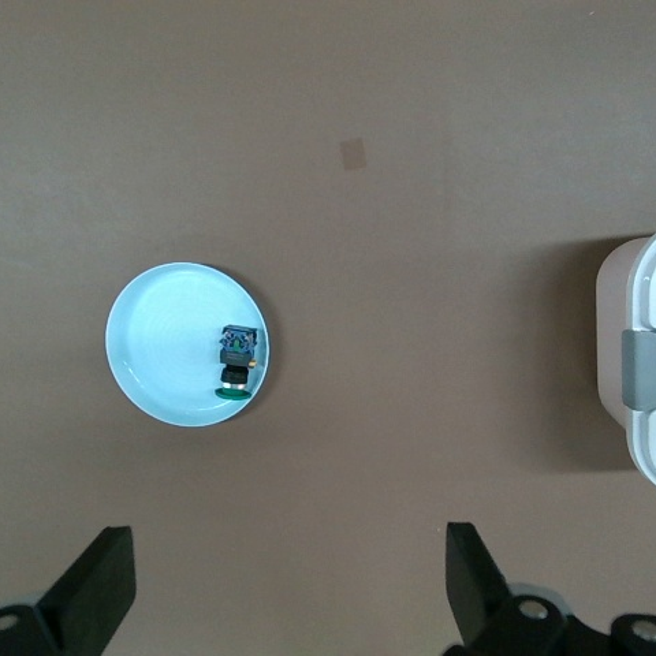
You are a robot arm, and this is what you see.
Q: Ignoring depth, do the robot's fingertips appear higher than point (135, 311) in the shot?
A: No.
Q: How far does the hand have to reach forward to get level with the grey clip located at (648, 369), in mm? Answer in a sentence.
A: Along the tool axis, the grey clip located at (648, 369) sits beyond the tool tip by 254mm.
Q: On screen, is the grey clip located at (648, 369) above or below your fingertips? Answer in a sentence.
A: The grey clip located at (648, 369) appears above the fingertips in the image.
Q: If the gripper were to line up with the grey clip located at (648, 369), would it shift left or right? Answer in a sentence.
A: From the hand's current position, the grey clip located at (648, 369) is to the right.
